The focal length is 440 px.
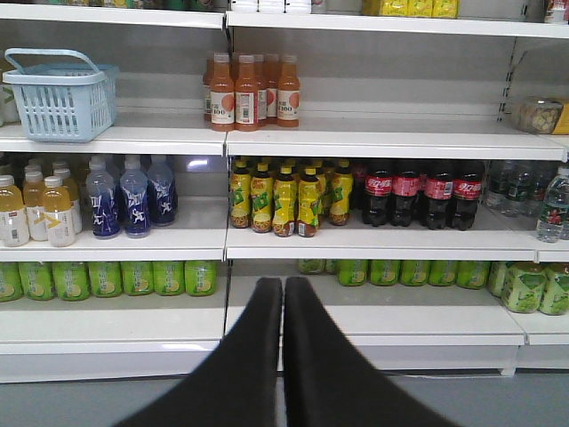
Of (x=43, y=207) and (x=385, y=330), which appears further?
(x=385, y=330)

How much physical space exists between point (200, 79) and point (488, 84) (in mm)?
915

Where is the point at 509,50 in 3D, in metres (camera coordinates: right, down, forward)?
(0.708, -0.462, 1.380)

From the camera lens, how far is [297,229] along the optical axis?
127.0 centimetres

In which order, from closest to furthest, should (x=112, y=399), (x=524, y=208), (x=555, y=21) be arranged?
1. (x=555, y=21)
2. (x=112, y=399)
3. (x=524, y=208)

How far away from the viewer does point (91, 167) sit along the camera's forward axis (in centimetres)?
116.5

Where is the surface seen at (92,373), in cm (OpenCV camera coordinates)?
(-54.0, 49.9, 127.0)

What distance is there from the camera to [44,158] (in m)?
1.246

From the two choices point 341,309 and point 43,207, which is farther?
point 341,309

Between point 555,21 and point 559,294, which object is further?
point 559,294

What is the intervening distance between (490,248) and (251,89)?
0.805 metres

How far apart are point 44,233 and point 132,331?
0.357 m

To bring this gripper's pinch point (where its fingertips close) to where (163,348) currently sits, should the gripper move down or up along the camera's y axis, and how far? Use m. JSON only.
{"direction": "down", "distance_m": 0.382}

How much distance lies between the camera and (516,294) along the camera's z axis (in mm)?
1363

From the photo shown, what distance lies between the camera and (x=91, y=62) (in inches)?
39.48

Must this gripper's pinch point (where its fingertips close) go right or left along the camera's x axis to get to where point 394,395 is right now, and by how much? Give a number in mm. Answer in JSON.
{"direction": "right", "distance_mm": 17}

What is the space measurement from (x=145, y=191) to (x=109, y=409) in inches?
23.21

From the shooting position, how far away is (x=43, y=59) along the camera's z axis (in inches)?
51.22

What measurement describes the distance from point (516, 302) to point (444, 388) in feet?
1.166

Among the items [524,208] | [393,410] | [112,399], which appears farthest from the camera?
[524,208]

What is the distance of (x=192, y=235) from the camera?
49.95 inches

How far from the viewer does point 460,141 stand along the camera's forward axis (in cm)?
117.5

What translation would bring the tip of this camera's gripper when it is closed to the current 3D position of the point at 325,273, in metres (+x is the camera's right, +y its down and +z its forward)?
(0.153, 0.233, 1.423)

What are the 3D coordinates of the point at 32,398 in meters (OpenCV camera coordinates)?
(-0.679, 0.544, 1.208)

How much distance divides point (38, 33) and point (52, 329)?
85.1 cm

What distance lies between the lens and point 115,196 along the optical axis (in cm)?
121.4

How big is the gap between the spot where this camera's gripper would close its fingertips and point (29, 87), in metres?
1.049
